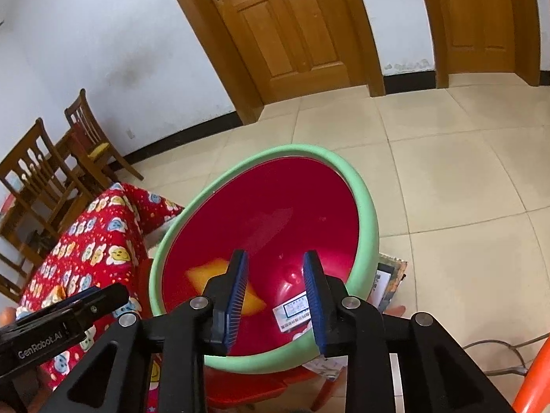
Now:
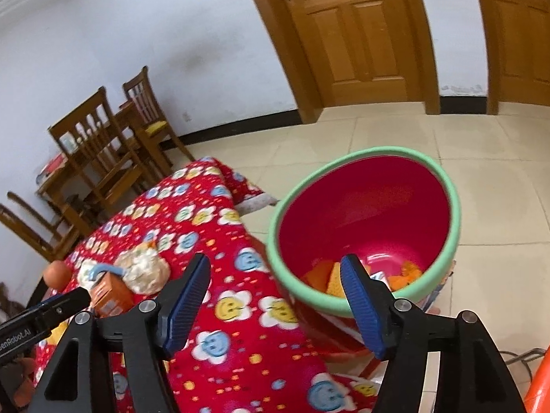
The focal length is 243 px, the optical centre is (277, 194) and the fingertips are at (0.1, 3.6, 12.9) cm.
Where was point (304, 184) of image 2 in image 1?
[194, 205]
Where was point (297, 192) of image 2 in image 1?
[187, 215]
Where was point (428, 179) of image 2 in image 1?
[331, 175]
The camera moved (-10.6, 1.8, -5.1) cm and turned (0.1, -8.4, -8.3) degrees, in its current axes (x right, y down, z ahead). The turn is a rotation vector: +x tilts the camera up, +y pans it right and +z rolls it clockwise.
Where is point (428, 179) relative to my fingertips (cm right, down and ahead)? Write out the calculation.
In image 1: (331, 175)
Lens distortion: too large to triangulate
Depth by eye: about 28.1 cm
Right of the camera: about 20.3 cm
Down from the camera: about -2.0 cm
From the fingertips = (right, down, depth) - fingertips = (20.3, -2.0, 28.1) - (0.1, 3.6, 12.9) = (20.2, -5.6, 15.2) cm
Between the fingers? no
